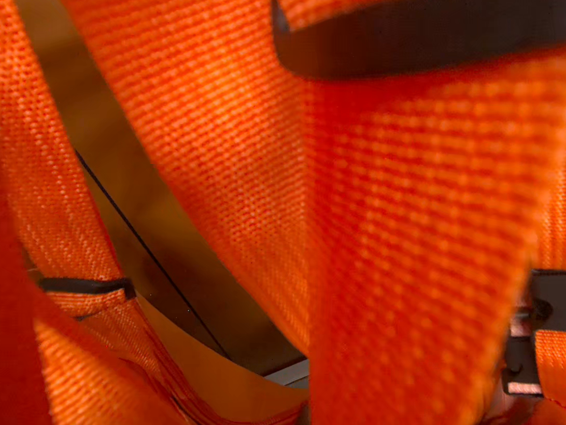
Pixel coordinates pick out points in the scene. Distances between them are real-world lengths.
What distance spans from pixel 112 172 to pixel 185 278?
11.8cm

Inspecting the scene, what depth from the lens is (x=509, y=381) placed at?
172mm

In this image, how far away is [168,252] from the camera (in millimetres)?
343

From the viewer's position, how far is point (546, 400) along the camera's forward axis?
0.17 metres

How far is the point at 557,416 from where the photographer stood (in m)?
0.16

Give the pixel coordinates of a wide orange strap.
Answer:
[400,270]

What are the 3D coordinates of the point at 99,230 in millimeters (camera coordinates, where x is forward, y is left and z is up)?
(131, 63, -6)

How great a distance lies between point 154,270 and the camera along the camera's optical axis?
0.35 meters

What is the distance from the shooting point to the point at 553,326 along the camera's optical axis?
0.14m

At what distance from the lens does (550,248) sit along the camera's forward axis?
0.12 m

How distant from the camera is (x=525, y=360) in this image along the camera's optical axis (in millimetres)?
158

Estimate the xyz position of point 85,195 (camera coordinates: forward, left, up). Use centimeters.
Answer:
(12.3, 6.4, 0.5)
